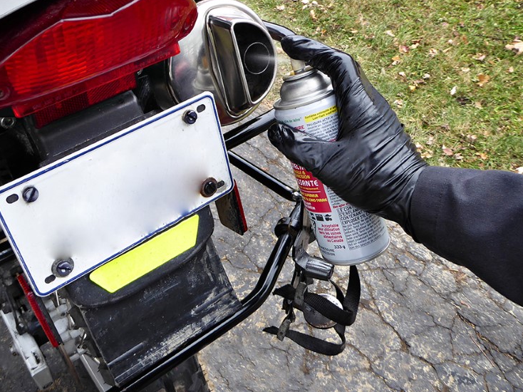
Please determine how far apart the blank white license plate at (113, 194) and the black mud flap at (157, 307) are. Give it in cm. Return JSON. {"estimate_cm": 12}
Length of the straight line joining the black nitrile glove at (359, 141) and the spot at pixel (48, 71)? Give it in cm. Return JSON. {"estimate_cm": 28}
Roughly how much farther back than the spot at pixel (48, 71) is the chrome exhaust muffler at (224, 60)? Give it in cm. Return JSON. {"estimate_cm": 13}
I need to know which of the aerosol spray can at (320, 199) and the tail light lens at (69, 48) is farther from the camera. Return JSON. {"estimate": "aerosol spray can"}
